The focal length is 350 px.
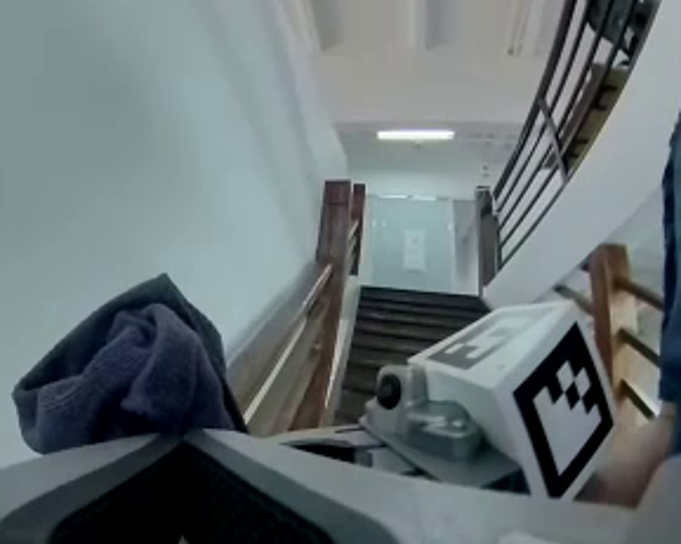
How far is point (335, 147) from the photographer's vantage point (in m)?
2.66

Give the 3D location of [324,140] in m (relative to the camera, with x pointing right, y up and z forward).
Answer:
(-0.064, 0.743, 1.996)

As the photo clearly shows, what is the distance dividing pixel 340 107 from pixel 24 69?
233.08 inches

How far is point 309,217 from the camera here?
1687mm

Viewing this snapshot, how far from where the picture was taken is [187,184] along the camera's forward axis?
20.34 inches

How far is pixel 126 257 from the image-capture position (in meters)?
0.38

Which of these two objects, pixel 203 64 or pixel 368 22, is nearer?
pixel 203 64

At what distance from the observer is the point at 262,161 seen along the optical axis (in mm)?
903

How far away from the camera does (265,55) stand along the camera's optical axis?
871 millimetres

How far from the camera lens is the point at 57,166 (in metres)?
0.26

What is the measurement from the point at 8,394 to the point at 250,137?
73.7 cm

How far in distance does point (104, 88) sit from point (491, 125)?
592.7 centimetres

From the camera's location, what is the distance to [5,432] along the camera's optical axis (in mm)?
208

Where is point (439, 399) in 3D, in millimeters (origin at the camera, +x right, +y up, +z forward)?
(46, -56, 165)

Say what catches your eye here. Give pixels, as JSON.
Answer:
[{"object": "cloth", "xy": [126, 368]}]

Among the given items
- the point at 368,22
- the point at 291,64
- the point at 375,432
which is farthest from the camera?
the point at 368,22

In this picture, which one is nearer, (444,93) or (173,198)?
(173,198)

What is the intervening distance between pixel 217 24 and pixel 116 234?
497mm
